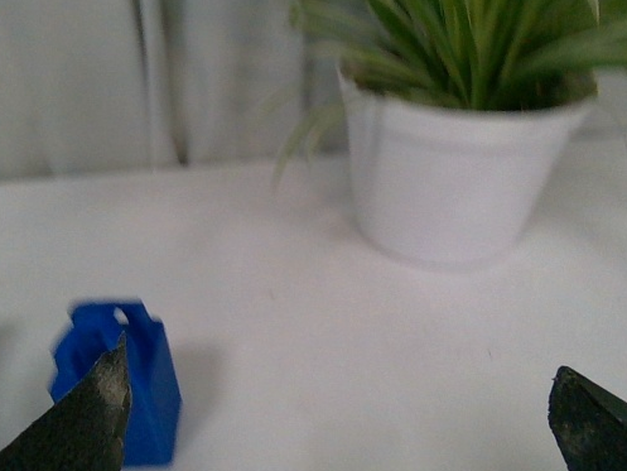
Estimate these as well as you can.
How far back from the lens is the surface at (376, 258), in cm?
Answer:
about 40.0 centimeters
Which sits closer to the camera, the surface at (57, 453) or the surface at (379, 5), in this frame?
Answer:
the surface at (57, 453)
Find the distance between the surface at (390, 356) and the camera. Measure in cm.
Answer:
about 31.7 centimeters
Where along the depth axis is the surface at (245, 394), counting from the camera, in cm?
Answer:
about 29.0 centimeters
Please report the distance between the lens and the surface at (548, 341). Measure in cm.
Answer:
about 32.9 centimeters
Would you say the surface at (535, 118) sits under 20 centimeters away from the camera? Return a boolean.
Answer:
false
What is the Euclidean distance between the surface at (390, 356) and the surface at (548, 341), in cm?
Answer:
about 10.5 centimeters
